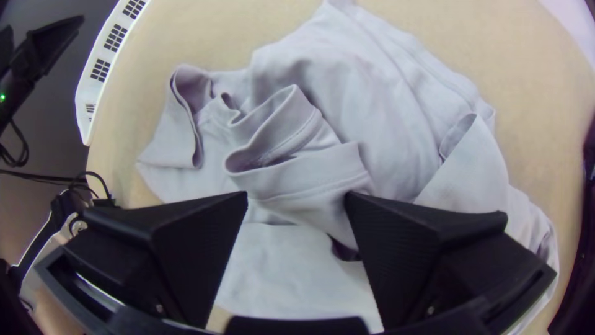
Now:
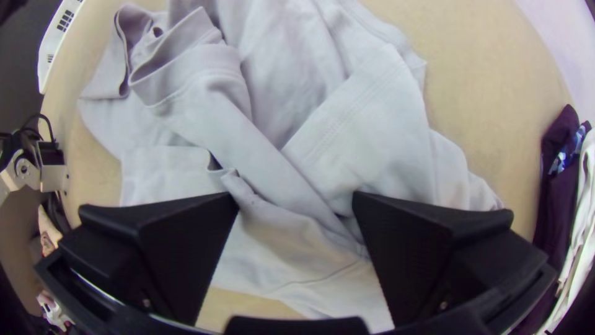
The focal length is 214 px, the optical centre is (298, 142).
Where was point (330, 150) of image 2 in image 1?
hidden
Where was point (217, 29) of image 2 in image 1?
[316, 109]
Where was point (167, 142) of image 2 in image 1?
[264, 220]
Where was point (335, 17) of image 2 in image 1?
[416, 77]
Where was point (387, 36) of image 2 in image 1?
[459, 87]
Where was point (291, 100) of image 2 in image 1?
[396, 175]
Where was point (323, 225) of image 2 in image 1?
hidden
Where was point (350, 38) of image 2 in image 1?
[429, 95]
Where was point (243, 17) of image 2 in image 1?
[343, 96]
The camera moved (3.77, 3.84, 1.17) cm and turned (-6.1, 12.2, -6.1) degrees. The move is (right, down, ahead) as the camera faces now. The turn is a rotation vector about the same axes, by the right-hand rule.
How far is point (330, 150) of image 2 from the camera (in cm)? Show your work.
Match in image 1: hidden, so can't triangulate
Depth by eye ≈ 10.7 cm
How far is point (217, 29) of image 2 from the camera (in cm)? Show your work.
Match in image 1: (316, 109)
Lens distortion: too large to triangulate
Depth by eye ≈ 11.1 cm
